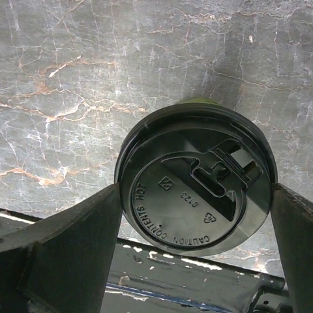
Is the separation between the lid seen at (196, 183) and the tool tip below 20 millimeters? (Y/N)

Y

